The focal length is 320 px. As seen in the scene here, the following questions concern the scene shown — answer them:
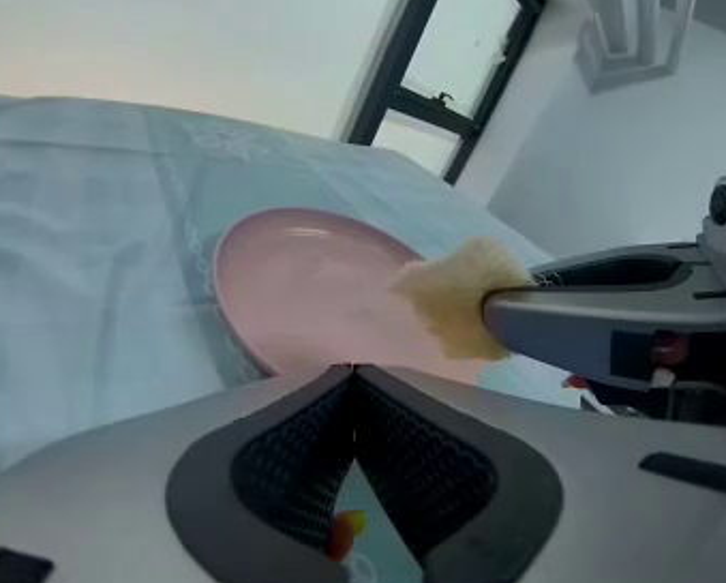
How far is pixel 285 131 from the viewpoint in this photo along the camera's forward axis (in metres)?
0.674

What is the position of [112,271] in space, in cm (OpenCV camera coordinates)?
(-19.4, -0.6, 21.6)

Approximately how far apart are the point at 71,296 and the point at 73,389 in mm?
72

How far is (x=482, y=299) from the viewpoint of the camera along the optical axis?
0.504 ft

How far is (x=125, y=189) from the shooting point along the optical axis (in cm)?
28.7

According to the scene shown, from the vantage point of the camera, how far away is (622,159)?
1886 mm

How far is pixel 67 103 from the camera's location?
1.128ft

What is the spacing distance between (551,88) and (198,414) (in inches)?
78.70

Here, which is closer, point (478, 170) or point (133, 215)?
point (133, 215)

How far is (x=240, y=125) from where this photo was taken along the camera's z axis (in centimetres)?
58.6

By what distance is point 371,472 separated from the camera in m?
0.108

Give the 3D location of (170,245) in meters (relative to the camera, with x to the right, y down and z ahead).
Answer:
(-0.175, -0.035, 0.266)

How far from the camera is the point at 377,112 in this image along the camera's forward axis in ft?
3.748

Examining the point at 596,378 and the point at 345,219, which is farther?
the point at 345,219

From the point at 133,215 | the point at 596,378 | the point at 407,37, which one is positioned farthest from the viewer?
the point at 407,37

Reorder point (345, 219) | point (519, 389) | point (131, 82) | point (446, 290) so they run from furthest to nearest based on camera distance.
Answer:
point (131, 82)
point (345, 219)
point (519, 389)
point (446, 290)

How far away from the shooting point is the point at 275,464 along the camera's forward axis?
2.86 inches

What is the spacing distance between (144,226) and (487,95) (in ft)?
6.246

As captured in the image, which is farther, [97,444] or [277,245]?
[277,245]

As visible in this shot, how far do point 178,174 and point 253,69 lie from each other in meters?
0.726

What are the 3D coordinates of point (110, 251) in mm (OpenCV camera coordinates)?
(-208, -22, 227)

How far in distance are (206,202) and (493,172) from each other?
1.768m
